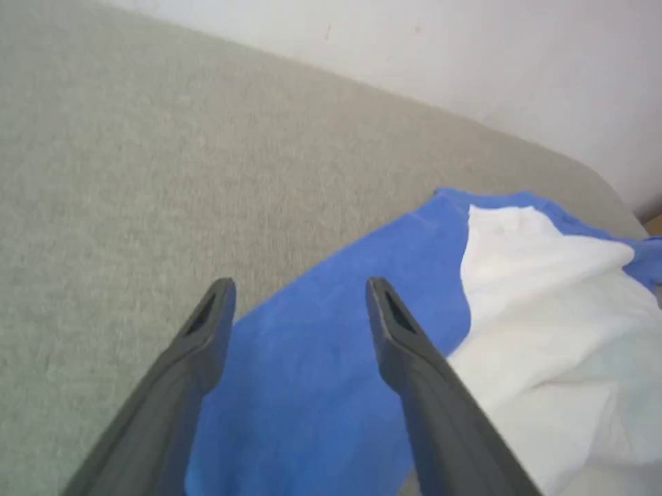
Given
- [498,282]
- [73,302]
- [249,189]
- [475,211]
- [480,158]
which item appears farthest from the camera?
[480,158]

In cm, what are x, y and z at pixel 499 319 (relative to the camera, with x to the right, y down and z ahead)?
(11.5, 4.9, 23.8)

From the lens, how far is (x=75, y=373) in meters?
0.140

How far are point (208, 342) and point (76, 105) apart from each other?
0.720 feet

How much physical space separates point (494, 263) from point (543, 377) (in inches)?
3.37

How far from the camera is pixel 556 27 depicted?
1.624ft

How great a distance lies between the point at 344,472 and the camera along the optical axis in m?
0.159

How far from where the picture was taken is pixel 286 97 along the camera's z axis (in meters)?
0.307

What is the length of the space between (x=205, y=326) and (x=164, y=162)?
6.37 inches

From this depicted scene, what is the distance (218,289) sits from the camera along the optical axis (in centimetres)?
9.7

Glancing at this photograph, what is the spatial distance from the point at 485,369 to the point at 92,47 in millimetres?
366

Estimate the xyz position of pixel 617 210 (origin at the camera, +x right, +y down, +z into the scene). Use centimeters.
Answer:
(45.1, -5.9, 54.1)

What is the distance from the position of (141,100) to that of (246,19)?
0.298 metres

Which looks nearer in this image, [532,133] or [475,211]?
[475,211]

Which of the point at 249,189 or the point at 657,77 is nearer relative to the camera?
the point at 249,189

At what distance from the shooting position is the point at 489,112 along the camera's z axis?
618 mm

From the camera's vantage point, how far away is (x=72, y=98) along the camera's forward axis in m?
0.208

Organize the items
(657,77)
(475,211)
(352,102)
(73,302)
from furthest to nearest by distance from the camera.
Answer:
(657,77) → (352,102) → (475,211) → (73,302)

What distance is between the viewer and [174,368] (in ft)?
0.231

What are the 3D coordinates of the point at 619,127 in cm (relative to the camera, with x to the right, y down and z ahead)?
(58.0, -24.2, 68.0)

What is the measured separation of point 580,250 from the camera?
1.016 feet

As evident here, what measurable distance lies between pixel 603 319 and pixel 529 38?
451mm

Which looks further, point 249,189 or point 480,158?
point 480,158
